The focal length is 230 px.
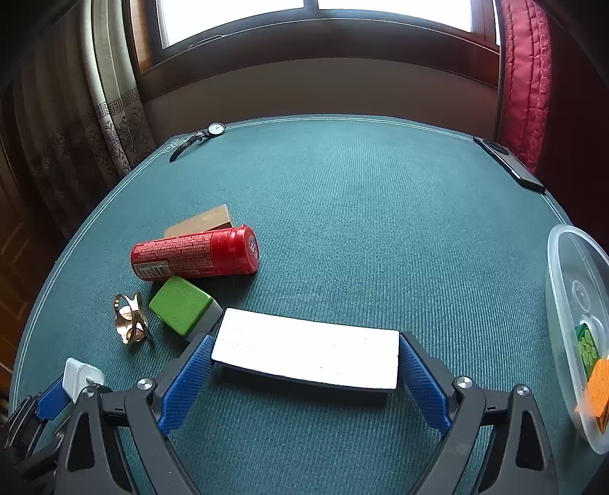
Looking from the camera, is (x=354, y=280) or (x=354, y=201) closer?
(x=354, y=280)

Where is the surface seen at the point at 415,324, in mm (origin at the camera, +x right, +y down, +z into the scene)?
(62, 32, 121)

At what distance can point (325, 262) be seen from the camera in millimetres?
154

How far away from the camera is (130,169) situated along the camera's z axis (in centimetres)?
55.6

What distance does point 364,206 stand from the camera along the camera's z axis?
18.6 cm

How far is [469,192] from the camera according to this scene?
0.198 metres

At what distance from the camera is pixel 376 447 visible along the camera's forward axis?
0.084 meters

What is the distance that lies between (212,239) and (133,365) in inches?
4.05

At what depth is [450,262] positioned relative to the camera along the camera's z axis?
14.5 centimetres

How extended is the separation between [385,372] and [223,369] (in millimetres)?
84

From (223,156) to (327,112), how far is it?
359 mm

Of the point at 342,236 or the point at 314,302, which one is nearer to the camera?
the point at 314,302

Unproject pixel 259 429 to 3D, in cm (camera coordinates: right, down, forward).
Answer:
(-2.3, 7.9, 9.5)

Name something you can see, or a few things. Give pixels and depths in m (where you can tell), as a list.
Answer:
- wristwatch (205, 133): 0.343 m
- brown card box (201, 221): 0.172 m
- gold ring (131, 317)
- green-and-white block (183, 308): 0.117 m
- flat white box (308, 352): 0.101 m
- red canister (196, 253): 0.127 m

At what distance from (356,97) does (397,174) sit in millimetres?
398

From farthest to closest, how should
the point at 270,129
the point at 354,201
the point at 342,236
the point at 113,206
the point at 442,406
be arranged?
1. the point at 270,129
2. the point at 113,206
3. the point at 354,201
4. the point at 342,236
5. the point at 442,406

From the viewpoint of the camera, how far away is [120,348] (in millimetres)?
123

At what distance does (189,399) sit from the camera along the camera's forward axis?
0.078 m
